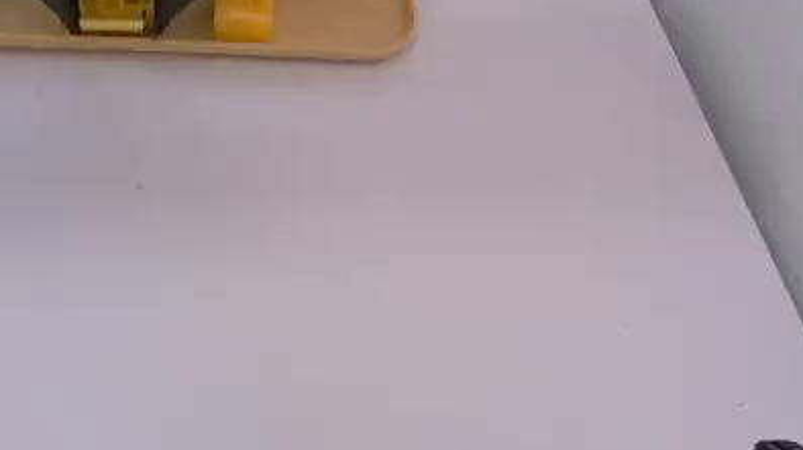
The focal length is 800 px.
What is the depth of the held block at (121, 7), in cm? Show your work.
Real span ≈ 3.8 cm
Edge pixels: (78, 7), (153, 7)
Apparent span = 153 − 78 = 75 px
Distance = focal length × real span ÷ apparent span = 800 × 3.8 ÷ 75 = 40.5 cm
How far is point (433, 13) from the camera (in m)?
0.500
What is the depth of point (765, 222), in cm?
49.2
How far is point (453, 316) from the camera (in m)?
0.392
